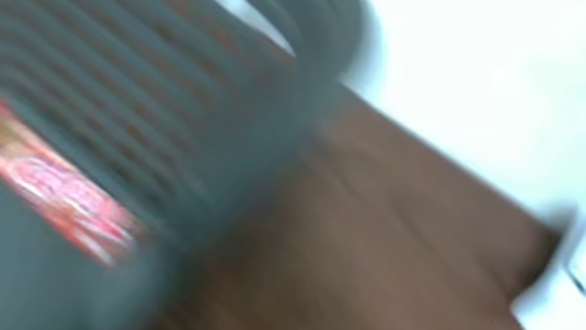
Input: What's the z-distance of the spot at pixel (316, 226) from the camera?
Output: About 55.1 cm.
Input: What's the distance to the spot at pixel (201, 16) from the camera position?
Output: About 32.4 cm.
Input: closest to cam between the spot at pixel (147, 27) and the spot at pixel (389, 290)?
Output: The spot at pixel (147, 27).
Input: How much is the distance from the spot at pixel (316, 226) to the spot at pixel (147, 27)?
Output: About 27.2 cm.
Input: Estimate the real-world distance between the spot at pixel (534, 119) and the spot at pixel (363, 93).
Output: About 17.7 cm.
